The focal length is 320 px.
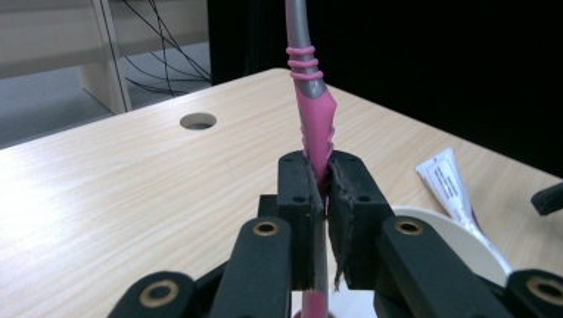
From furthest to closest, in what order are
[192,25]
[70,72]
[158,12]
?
[70,72] > [192,25] > [158,12]

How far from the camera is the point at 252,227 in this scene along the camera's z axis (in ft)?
0.233

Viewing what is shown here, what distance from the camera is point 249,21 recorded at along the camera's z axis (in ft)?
3.829

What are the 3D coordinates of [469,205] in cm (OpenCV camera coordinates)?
(18.1, 4.5, 30.2)

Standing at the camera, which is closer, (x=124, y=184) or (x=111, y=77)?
(x=124, y=184)

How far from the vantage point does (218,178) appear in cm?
34.7

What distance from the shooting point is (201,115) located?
46.1cm

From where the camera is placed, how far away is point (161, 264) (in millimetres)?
257

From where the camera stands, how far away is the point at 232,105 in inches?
19.39

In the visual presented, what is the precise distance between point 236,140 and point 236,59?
3.543 feet

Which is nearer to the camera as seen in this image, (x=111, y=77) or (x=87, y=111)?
(x=111, y=77)

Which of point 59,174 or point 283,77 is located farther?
point 283,77

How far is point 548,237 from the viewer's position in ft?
1.005

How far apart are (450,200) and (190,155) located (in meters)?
0.283

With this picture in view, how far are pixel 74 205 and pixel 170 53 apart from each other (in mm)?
1841

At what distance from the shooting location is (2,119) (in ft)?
5.274

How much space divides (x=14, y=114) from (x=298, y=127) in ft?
6.054

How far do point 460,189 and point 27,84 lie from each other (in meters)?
2.397

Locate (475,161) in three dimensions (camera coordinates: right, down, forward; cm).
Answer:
(25.5, 0.3, 41.0)

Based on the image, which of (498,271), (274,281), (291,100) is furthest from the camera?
(291,100)

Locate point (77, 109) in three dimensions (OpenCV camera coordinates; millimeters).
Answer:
(-1101, -267, 1749)

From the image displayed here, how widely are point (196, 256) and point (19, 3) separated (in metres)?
1.468

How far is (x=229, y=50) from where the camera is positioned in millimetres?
1393
